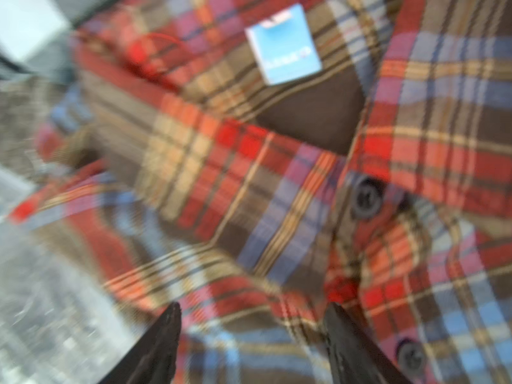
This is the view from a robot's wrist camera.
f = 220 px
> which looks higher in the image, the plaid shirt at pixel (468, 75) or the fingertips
the plaid shirt at pixel (468, 75)
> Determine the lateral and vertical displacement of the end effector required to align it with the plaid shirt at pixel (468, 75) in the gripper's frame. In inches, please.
right by 2.8, up by 3.5
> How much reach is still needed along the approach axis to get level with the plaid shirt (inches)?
0.7
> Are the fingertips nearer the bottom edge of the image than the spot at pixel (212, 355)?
no
